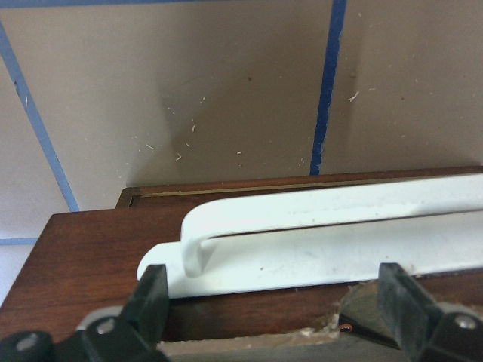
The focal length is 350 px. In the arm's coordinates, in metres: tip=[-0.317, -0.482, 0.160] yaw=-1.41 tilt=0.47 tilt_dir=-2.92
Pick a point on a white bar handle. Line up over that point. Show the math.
White bar handle: pixel (406, 199)
Where the gripper would land: (257, 103)
Gap right in the image ≈ 0.061 m
Gap up in the image ≈ 0.021 m, after correcting for the viewing angle (in raw pixels, the point is below the landing spot)
Image right, in the arm's axes = (cos(yaw), sin(yaw)) = (cos(-1.41), sin(-1.41)) = (0.160, -0.987)
Image up, in the arm's axes = (-sin(yaw), cos(yaw)) = (0.987, 0.160)
Move = gap right * image right + gap up * image up = 0.061 * (0.160, -0.987) + 0.021 * (0.987, 0.160) = (0.030, -0.057) m
Goal = tip + move = (-0.317, -0.482) + (0.030, -0.057) = (-0.287, -0.539) m
Distance to move = sqrt(0.030^2 + (-0.057)^2) = 0.064 m
Already lined up (within 0.02 m)? 0.064 >= 0.02, so no
